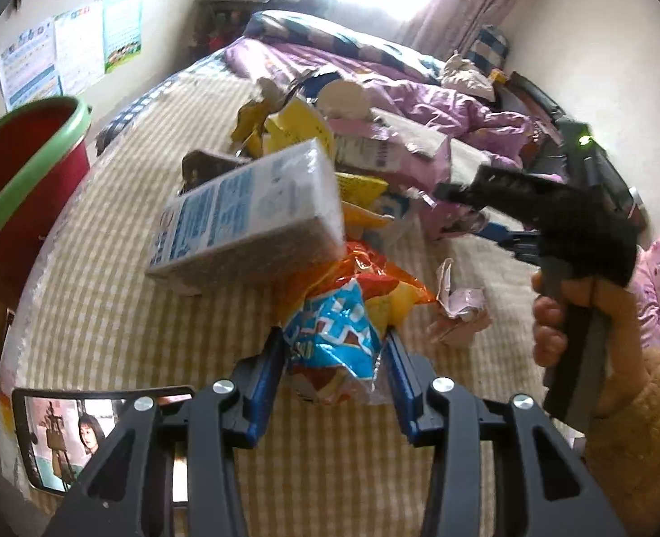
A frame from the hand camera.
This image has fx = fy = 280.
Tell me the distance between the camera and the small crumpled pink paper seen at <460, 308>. It's roughly 17 cm from the lens.
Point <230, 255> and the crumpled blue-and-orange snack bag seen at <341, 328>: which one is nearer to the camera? the crumpled blue-and-orange snack bag seen at <341, 328>
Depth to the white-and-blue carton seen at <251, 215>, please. Maybe 11 cm.
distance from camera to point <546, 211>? Point <546, 211> sits about 13 cm away.
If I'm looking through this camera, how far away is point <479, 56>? Somewhere near 173 cm.
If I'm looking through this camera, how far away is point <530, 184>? 13 cm from the camera.
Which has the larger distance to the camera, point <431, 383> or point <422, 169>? Point <422, 169> is farther.
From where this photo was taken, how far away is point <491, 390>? Close to 18 cm.
